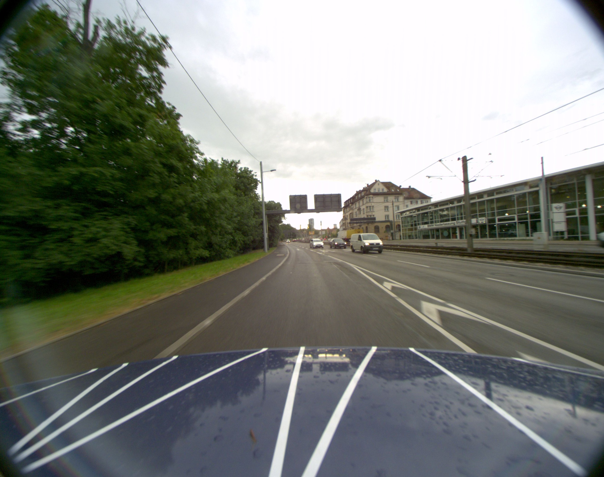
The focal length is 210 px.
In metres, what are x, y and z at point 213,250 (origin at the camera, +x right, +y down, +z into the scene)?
(-8.40, 0.88, 19.86)

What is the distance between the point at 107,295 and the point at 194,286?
3.01 metres

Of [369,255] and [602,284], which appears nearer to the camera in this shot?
[602,284]

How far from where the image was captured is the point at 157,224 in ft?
36.7

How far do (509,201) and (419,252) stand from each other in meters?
75.9

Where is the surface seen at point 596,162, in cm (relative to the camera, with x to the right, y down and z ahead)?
(3344, -890, 2417)

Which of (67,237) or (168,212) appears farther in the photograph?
(168,212)

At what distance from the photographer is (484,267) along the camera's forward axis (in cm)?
1002

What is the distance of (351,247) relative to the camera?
2324 cm

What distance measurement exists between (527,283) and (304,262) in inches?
402

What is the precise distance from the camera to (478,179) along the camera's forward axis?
1592 centimetres

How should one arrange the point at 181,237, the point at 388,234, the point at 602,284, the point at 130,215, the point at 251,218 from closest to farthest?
the point at 602,284 → the point at 130,215 → the point at 181,237 → the point at 251,218 → the point at 388,234

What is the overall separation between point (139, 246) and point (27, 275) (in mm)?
4549

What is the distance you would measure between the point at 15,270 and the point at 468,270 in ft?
55.4

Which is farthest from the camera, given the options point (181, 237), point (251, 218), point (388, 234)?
point (388, 234)

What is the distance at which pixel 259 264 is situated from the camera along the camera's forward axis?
1365 centimetres

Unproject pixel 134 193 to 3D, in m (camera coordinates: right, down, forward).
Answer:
(-8.34, -2.34, 10.46)

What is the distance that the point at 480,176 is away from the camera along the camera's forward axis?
16.8 m

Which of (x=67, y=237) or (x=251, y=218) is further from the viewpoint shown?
(x=251, y=218)

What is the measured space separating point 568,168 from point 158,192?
43.4 metres

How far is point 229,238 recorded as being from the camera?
18847 mm

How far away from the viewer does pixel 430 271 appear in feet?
30.9

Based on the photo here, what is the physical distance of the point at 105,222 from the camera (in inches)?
356
